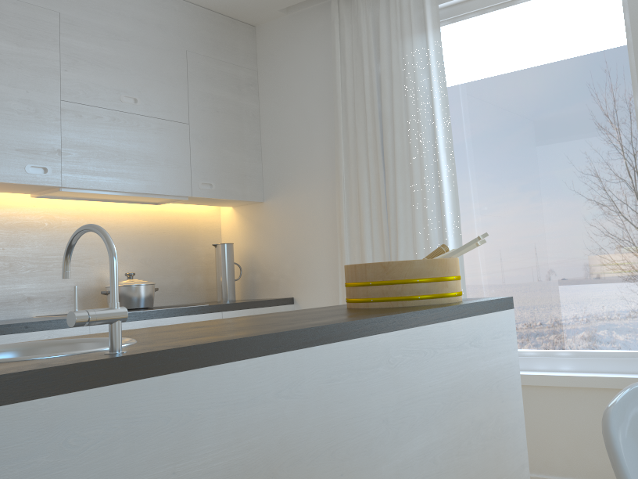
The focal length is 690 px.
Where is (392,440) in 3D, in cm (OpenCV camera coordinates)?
(17, 47, 165)

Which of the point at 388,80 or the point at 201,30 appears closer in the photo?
the point at 388,80

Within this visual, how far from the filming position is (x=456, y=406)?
6.30ft

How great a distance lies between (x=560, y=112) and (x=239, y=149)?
1899 millimetres

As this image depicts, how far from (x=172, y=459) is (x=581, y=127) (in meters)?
2.73

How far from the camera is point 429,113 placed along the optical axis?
3.62 metres

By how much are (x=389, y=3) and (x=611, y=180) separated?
1.51 meters

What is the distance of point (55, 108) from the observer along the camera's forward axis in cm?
326

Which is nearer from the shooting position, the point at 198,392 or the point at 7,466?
the point at 7,466

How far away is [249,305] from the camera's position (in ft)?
12.8

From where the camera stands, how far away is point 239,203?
14.3ft

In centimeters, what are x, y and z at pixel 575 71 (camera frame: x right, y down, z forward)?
(124, -81, 327)

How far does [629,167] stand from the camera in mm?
3119

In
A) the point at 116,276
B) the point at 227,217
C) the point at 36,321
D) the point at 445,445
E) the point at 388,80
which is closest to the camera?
the point at 116,276

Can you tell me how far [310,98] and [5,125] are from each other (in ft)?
5.74

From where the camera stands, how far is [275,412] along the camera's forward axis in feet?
4.40

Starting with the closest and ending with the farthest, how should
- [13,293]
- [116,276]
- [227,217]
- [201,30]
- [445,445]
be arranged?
[116,276] < [445,445] < [13,293] < [201,30] < [227,217]

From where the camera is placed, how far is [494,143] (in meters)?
3.52

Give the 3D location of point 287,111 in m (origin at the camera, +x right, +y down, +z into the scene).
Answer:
(-0.20, -0.79, 4.25)

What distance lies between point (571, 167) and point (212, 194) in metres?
1.97

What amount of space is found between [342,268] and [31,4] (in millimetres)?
2059

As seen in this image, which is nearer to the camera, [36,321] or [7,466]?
[7,466]

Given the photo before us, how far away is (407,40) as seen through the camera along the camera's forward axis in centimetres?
364
